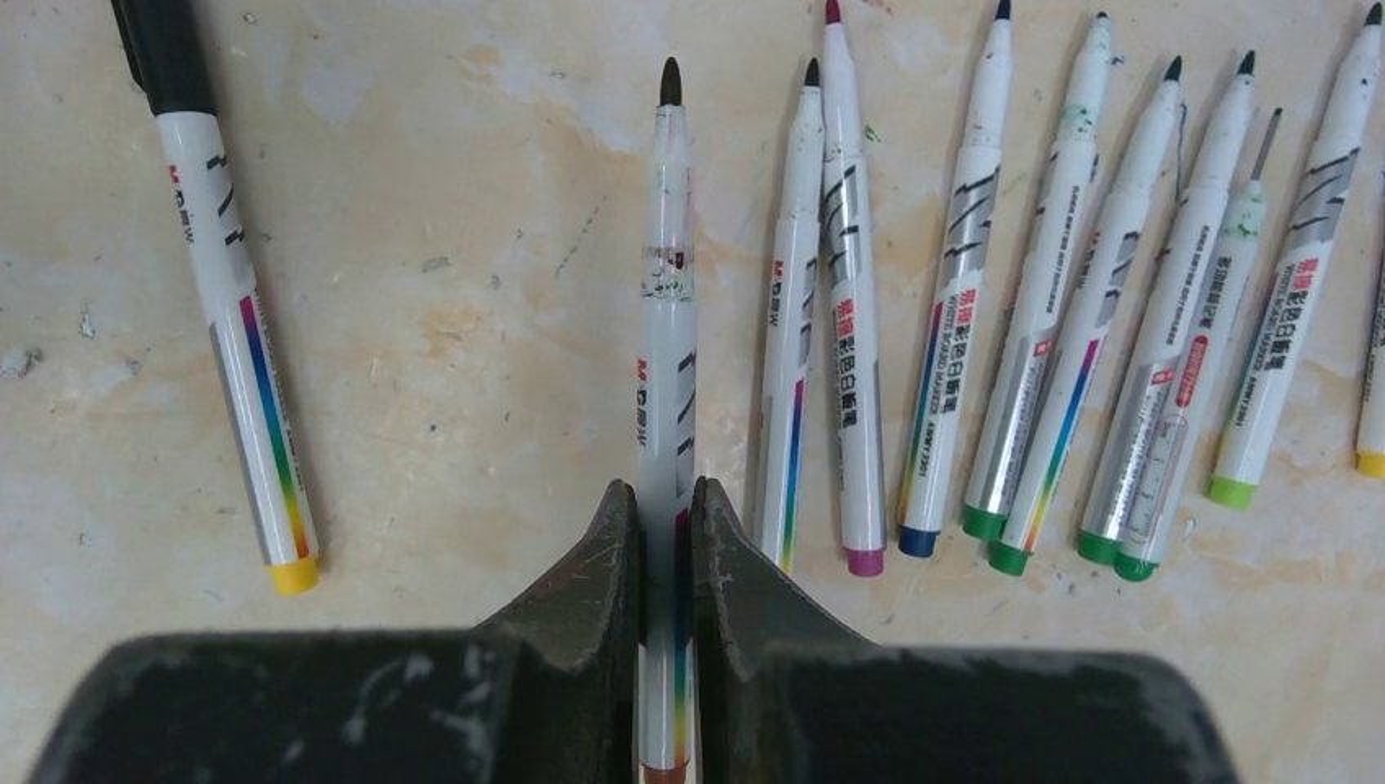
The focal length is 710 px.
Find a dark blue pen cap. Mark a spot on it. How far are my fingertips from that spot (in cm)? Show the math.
Where the fingertips would meet: pixel (674, 494), depth ≈ 14.9 cm
Dark blue pen cap: pixel (151, 40), depth ≈ 13.1 cm
Ahead = object depth - fingertip depth = 13.1 - 14.9 = -1.8 cm
Right of the fingertips ≈ -9.8 cm
Down from the fingertips ≈ -8.7 cm
Total distance = √(ahead² + right² + down²) = √((-1.8)² + (-9.8)² + (-8.7)²) = 13.2 cm
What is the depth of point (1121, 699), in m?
0.033
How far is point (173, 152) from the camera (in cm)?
13.5
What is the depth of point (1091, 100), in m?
0.167
